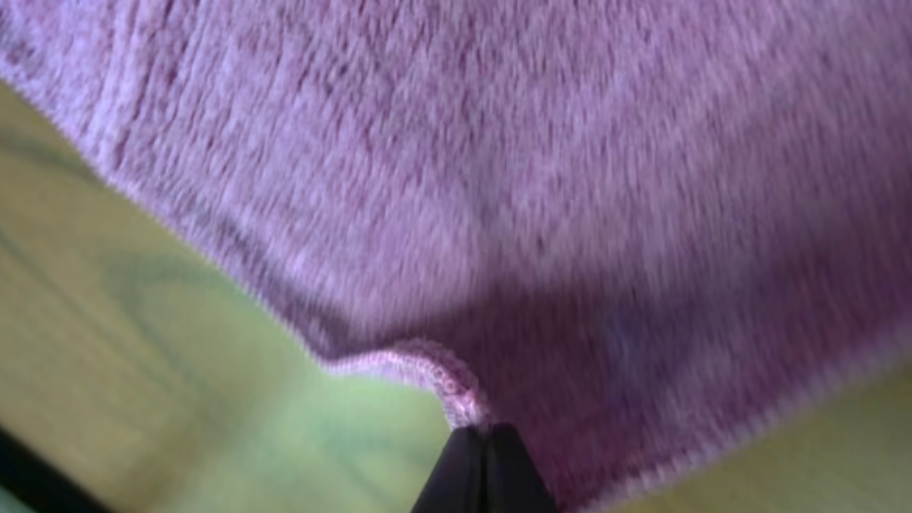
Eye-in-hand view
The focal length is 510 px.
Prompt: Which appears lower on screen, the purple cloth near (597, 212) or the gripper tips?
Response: the gripper tips

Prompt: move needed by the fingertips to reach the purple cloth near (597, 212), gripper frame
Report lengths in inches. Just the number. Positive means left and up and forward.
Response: -1.1, 1.5, 1.5

